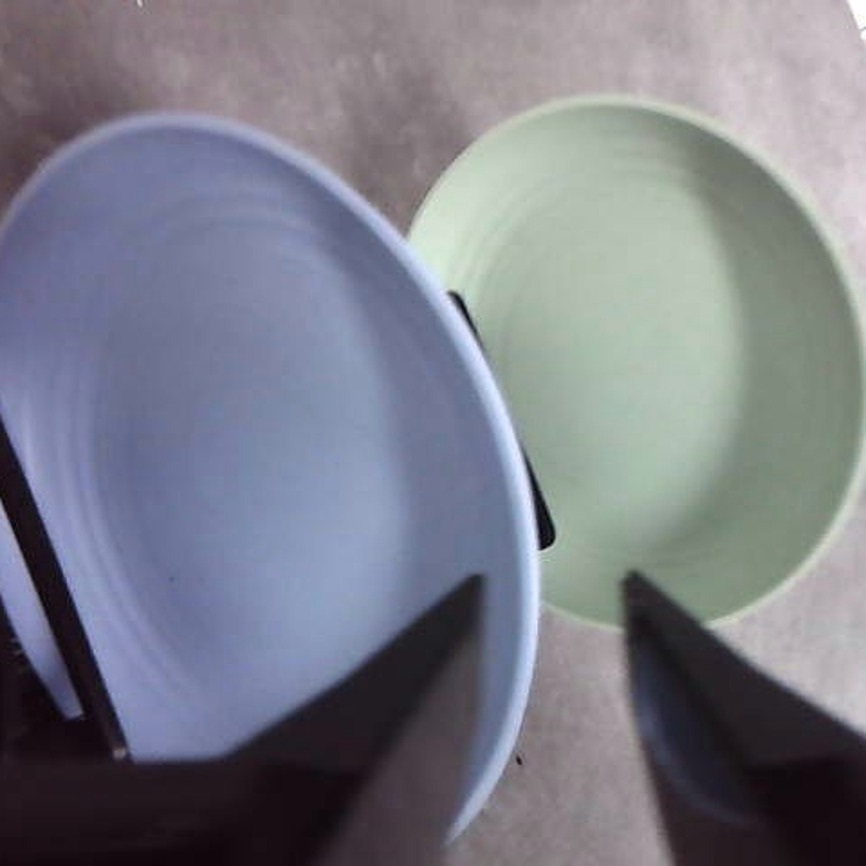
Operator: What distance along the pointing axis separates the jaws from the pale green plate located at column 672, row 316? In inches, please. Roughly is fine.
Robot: 8 in forward.
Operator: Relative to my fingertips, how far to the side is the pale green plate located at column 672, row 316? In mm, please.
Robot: About 42 mm to the right, I think.
